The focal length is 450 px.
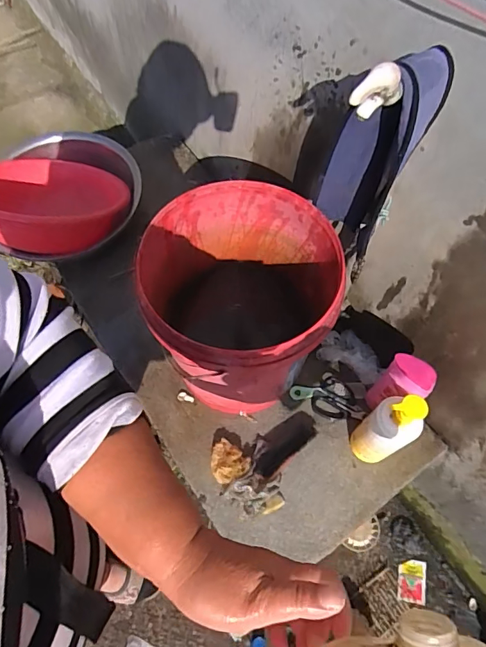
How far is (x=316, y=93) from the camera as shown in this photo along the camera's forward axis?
756mm

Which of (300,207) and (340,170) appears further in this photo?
(300,207)

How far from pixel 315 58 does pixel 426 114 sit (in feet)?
0.902

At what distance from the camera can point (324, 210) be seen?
2.427ft

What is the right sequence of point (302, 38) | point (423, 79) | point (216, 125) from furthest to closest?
point (216, 125)
point (302, 38)
point (423, 79)

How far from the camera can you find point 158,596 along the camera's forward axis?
1182 mm

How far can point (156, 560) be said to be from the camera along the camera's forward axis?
296 mm

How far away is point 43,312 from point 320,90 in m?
0.626

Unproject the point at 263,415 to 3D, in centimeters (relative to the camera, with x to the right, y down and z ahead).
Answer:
(4.4, 19.6, 95.5)

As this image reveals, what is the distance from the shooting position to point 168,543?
297mm

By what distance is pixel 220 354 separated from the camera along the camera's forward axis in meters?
0.615

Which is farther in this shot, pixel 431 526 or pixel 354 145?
pixel 431 526

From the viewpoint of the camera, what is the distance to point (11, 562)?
0.848 feet

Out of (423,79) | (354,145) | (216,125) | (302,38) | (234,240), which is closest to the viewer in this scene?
(423,79)

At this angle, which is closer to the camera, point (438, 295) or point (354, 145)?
point (354, 145)

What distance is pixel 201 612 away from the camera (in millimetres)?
285

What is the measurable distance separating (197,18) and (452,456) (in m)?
1.108

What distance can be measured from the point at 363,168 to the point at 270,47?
0.335 metres

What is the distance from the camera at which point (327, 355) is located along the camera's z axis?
1.001 metres

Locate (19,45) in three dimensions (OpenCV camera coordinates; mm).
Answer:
(-1101, -1372, 2206)

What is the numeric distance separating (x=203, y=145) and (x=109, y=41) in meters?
0.636

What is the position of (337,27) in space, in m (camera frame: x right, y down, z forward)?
(0.135, -0.423, 0.640)

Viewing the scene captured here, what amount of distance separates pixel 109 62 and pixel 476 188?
155.6 cm
